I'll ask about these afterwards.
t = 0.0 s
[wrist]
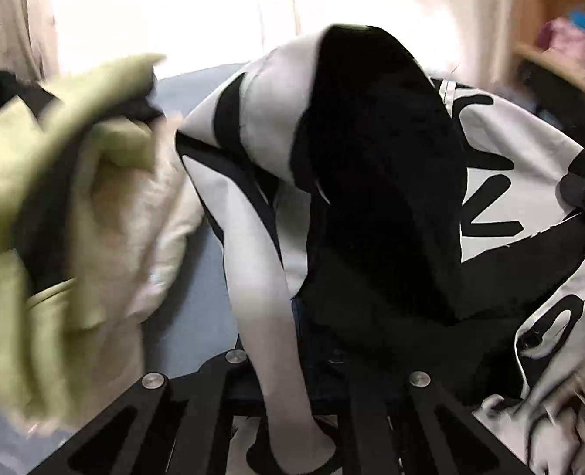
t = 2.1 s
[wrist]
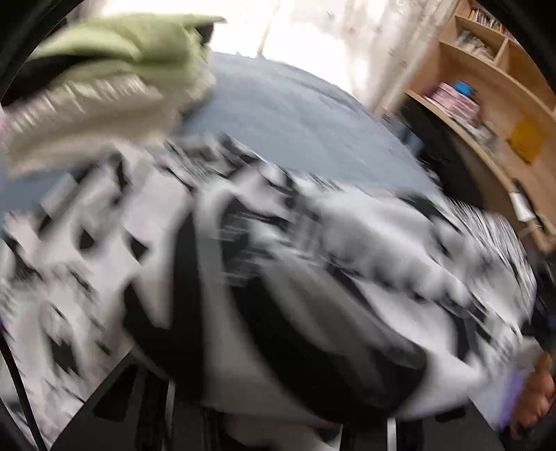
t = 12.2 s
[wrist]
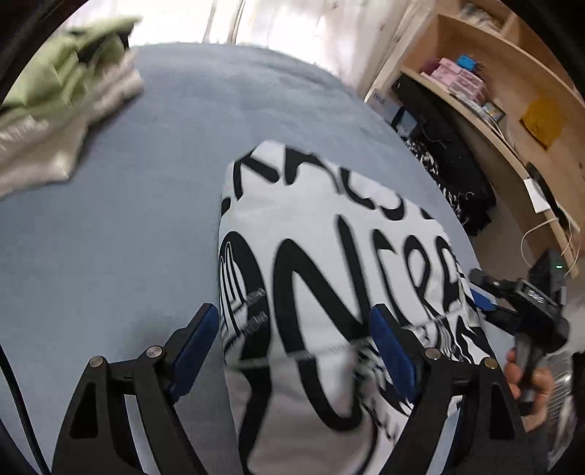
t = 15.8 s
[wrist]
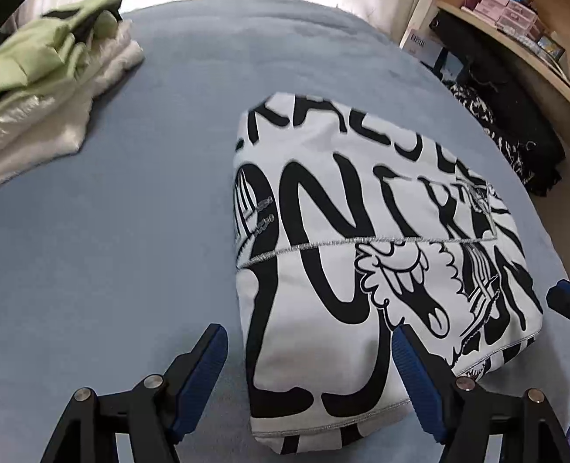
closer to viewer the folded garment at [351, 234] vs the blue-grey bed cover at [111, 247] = the folded garment
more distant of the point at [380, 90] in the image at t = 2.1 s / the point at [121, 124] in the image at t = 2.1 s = the point at [380, 90] in the image at t = 2.1 s
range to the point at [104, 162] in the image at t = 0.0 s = 12 centimeters
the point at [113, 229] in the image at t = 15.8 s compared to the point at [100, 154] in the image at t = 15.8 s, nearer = the point at [113, 229] in the image at t = 15.8 s
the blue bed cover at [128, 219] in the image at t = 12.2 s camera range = 17 centimeters
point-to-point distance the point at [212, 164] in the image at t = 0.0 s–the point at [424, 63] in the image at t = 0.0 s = 107 centimeters
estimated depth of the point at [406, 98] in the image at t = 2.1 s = 85 centimeters
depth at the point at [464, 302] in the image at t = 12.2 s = 22 centimeters
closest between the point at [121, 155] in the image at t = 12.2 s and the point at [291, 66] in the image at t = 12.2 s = the point at [121, 155] in the image at t = 12.2 s
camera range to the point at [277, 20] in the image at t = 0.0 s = 66 centimeters
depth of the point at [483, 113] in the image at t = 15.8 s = 67 centimeters
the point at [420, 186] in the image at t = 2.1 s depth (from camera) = 48 centimeters
